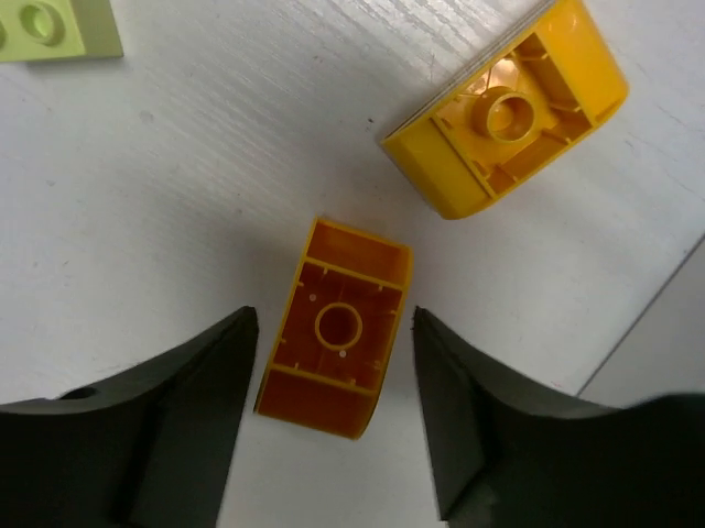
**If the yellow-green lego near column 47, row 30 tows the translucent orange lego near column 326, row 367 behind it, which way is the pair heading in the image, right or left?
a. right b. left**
b

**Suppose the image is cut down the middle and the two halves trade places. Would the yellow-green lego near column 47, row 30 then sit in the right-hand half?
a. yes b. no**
a

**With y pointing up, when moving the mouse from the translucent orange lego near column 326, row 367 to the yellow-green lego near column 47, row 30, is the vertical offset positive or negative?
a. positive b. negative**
a

